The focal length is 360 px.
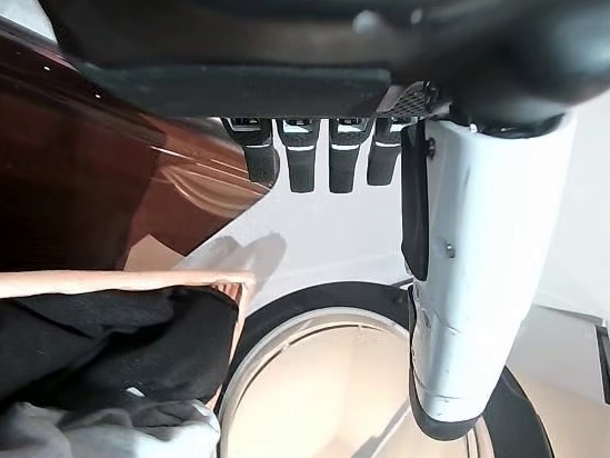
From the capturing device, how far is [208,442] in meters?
0.251

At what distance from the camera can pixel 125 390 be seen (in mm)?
220

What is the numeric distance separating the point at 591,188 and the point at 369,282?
3.231 ft

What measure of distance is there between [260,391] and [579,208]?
117.4 cm

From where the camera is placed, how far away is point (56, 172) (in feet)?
0.819

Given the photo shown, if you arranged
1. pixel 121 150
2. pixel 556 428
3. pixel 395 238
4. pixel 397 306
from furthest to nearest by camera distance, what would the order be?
1. pixel 395 238
2. pixel 556 428
3. pixel 397 306
4. pixel 121 150

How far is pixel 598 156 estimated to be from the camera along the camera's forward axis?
1.030 metres

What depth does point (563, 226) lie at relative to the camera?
3.809 ft

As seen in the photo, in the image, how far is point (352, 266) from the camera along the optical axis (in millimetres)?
1127

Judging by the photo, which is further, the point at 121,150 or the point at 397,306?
the point at 397,306

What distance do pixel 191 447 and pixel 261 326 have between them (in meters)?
0.295

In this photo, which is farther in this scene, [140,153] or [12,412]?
[140,153]

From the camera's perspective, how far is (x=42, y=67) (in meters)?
0.204

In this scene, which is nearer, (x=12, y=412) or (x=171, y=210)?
(x=12, y=412)

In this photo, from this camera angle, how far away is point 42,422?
184 mm

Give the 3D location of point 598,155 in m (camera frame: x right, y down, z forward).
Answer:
(0.898, -0.226, 1.029)

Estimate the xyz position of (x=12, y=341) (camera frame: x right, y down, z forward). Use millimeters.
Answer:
(-125, 48, 160)

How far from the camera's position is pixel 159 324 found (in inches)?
8.92

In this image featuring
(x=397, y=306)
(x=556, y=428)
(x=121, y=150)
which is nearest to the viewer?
(x=121, y=150)

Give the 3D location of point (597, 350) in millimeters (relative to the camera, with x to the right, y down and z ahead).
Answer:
(817, 341, 959)

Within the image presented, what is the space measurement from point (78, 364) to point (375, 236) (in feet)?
3.379

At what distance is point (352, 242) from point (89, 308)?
3.051 feet

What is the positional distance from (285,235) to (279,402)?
1.399 ft
